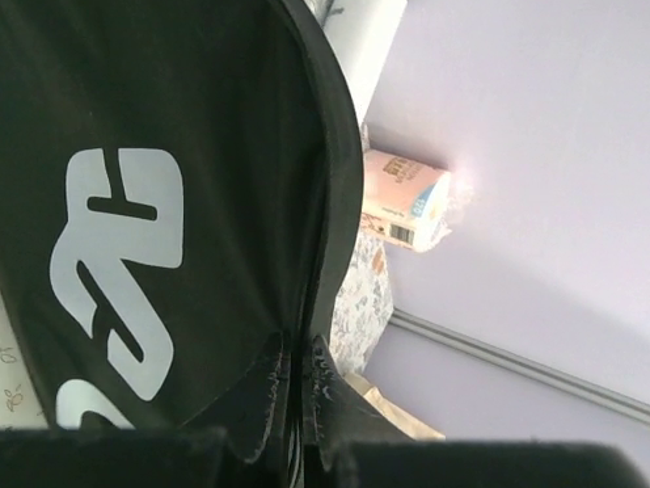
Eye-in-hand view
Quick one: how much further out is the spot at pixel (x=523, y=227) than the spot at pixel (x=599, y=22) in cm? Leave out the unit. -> 25.7
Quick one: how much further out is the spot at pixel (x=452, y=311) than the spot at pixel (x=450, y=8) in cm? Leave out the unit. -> 51.0
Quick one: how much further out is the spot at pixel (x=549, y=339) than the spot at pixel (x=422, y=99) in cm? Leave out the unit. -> 31.8
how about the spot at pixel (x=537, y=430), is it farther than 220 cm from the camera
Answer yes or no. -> No
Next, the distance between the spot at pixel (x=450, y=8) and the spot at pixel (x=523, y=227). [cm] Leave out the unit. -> 32.0
